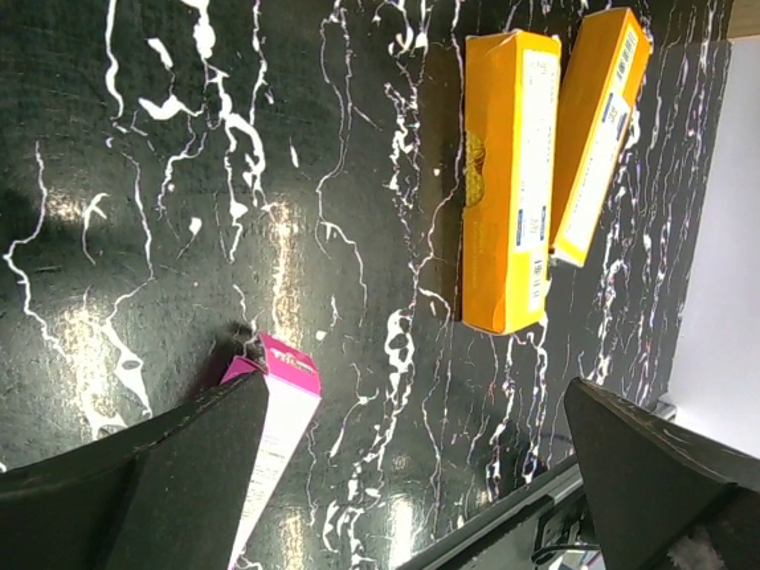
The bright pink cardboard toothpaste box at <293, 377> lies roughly 4.4 inches from the fingertips.
